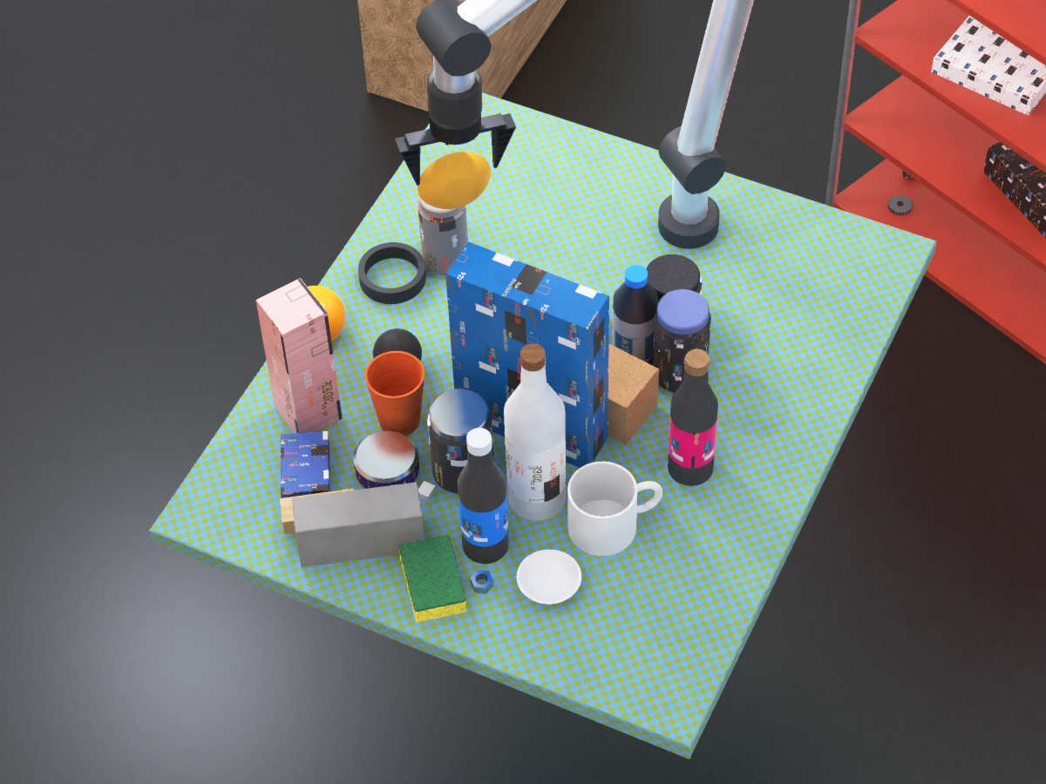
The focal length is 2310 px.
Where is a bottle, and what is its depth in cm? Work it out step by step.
Position in the image: (483, 502)
Edges: (459, 496), (506, 494)
Apparent span = √((506 − 459)² + (496 − 494)²) = 47 px
Physical span ≈ 5.8 cm
Distance = focal length × physical span ÷ apparent span = 2310 × 5.8 ÷ 47 = 285.1 cm
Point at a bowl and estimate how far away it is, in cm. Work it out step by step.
Position in the image: (548, 577)
Edges: (517, 577), (580, 577)
Apparent span = 580 − 517 = 63 px
Physical span ≈ 8.1 cm
Distance = focal length × physical span ÷ apparent span = 2310 × 8.1 ÷ 63 = 297.0 cm
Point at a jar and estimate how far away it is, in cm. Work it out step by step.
Position in the image: (441, 235)
Edges: (420, 236), (467, 233)
Apparent span = √((467 − 420)² + (236 − 233)²) = 47 px
Physical span ≈ 6.5 cm
Distance = focal length × physical span ÷ apparent span = 2310 × 6.5 ÷ 47 = 319.5 cm
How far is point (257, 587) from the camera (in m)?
3.922
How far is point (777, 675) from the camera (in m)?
3.796
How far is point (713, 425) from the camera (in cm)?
293.5
